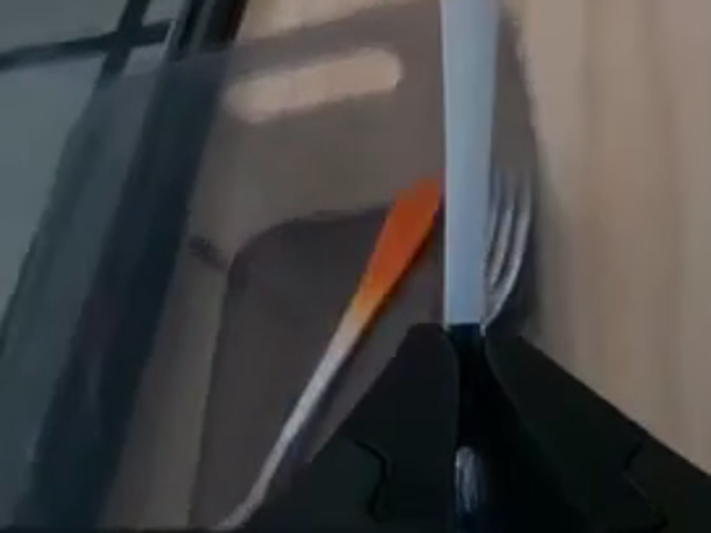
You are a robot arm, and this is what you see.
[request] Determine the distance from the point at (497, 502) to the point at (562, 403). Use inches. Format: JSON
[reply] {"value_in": 0.6}
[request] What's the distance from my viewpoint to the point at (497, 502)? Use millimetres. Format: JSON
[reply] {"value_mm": 91}
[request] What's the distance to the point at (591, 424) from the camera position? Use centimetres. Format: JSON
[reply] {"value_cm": 7.7}
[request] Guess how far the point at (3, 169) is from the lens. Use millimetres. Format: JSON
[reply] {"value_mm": 1867}
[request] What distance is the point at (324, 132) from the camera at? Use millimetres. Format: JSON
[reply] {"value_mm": 278}
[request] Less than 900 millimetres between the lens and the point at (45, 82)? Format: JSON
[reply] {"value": false}
